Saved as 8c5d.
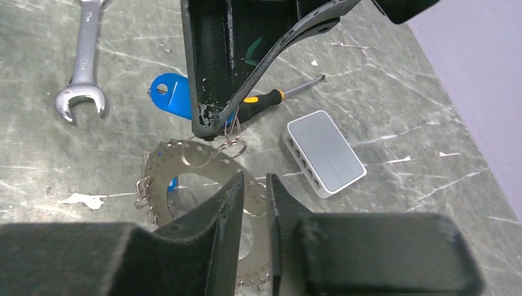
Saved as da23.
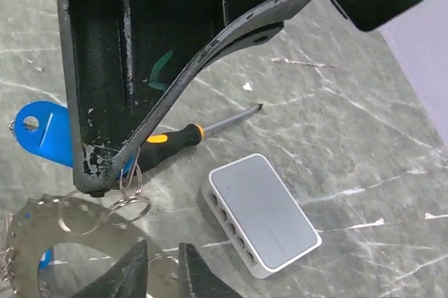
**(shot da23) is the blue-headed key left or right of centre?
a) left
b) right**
a

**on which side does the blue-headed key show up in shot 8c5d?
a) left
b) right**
a

